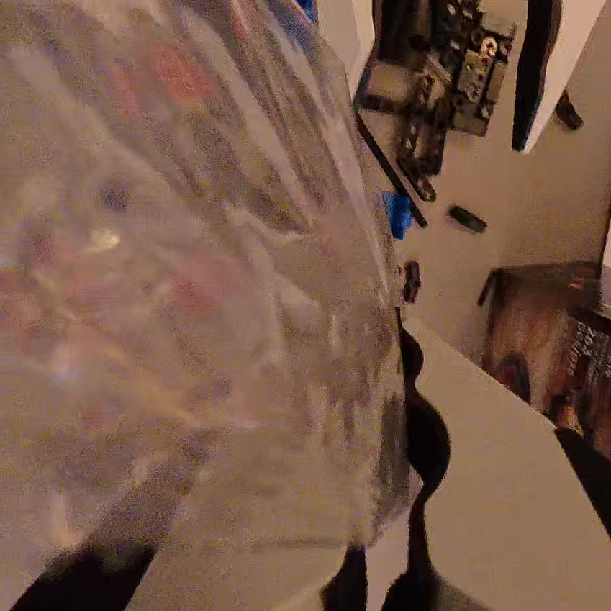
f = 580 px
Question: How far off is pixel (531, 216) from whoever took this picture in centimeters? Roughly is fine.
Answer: 35 cm

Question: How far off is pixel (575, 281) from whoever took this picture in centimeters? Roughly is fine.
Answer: 30 cm

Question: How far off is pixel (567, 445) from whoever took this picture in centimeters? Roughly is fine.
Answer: 8 cm

